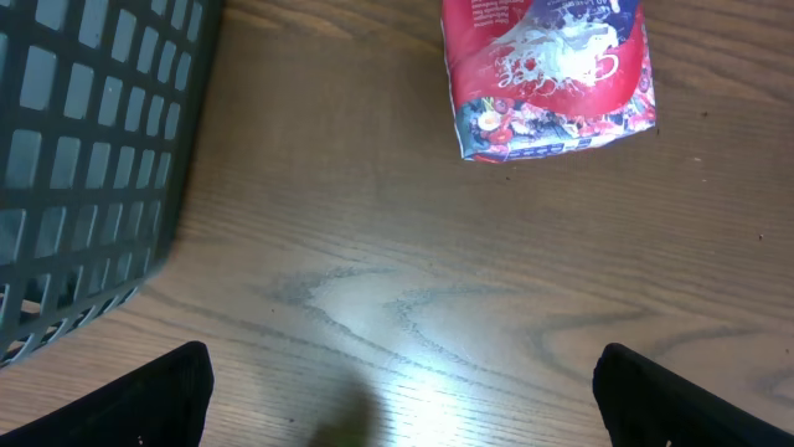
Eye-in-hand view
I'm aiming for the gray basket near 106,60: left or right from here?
left
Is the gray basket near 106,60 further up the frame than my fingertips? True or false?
True
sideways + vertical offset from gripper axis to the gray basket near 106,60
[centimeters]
left 15.5, up 5.7
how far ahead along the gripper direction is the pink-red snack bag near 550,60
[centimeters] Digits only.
21.2
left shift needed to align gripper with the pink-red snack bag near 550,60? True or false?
False
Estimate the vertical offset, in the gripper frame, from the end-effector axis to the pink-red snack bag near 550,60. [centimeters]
up 5.3
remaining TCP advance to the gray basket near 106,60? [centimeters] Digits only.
15.6
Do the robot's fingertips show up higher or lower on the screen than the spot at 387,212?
Lower
